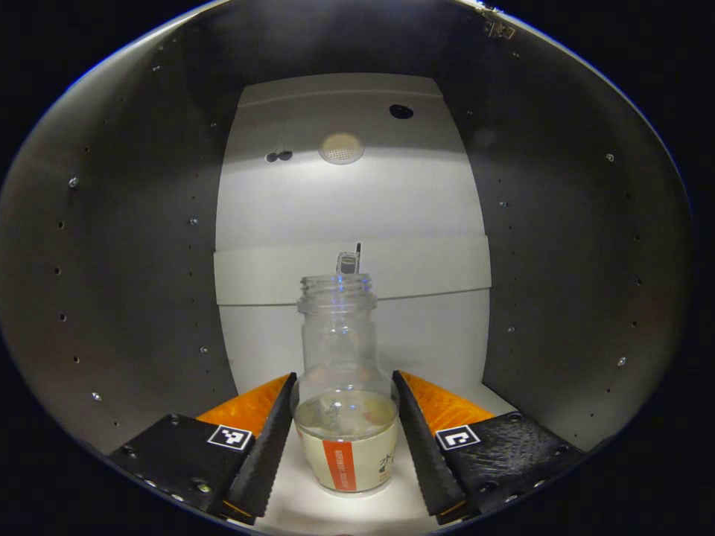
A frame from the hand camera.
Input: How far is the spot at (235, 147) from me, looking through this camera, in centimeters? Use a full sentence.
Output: Seen from the camera, the spot at (235, 147) lies at a depth of 25.9 cm.
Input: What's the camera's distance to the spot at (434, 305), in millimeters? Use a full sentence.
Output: The camera sees the spot at (434, 305) at a depth of 246 mm.
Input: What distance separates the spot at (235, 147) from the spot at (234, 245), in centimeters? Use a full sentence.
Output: In the real scene, the spot at (235, 147) and the spot at (234, 245) are separated by 16.1 cm, point to point.
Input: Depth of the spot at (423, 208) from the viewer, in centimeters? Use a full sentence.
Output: The camera sees the spot at (423, 208) at a depth of 25.5 cm.
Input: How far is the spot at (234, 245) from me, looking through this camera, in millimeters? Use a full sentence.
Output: The range from the camera to the spot at (234, 245) is 252 mm.
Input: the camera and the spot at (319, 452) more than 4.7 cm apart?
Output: Yes
